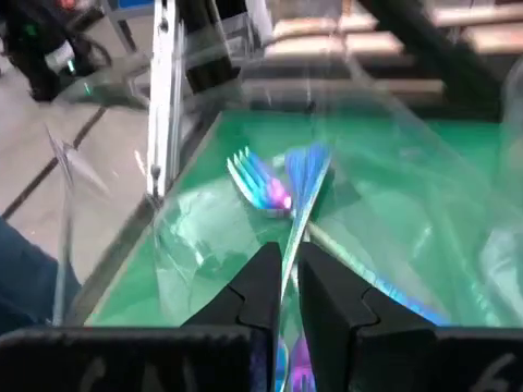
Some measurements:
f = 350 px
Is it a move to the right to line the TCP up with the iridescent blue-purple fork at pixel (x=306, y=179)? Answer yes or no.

yes

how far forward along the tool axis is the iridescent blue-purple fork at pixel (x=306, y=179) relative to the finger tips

14.0 cm

